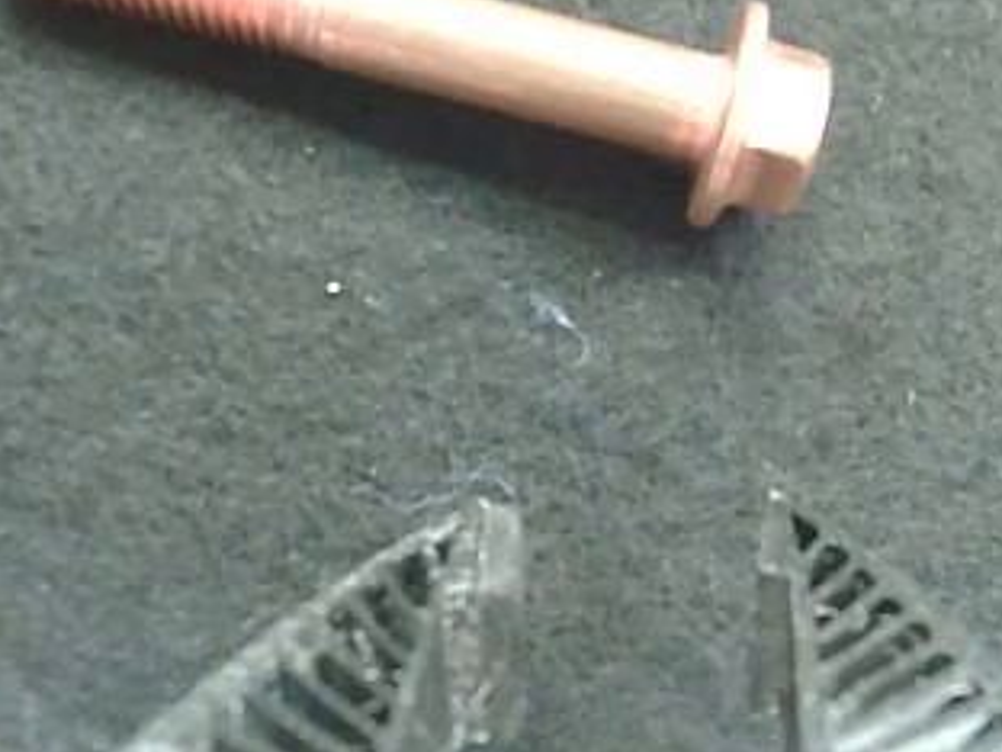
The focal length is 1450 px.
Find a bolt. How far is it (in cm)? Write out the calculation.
Location: (419, 46)
Endpoints: (78, 2), (822, 129)
Apparent size = √((822 - 78)² + (129 - 2)²) = 755 px
Physical size ≈ 7.2 cm
Depth = focal length · physical size / apparent size = 1450 · 7.2 / 755 = 13.8 cm
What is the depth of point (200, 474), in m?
0.139
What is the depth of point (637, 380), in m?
0.147
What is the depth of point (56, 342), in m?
0.138
